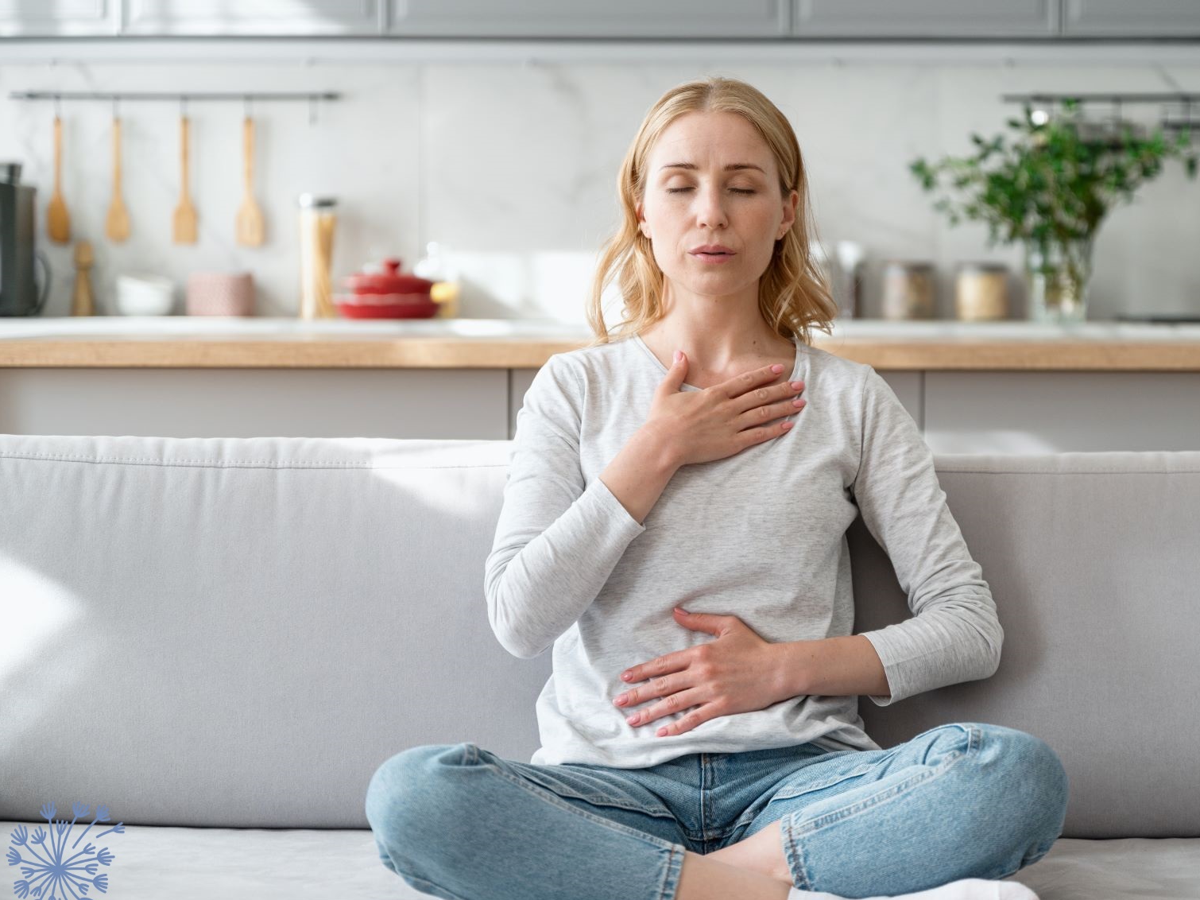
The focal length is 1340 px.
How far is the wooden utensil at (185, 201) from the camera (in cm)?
362.9
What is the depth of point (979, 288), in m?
3.561
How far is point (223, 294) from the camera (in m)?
3.568
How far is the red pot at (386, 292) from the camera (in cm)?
334.4
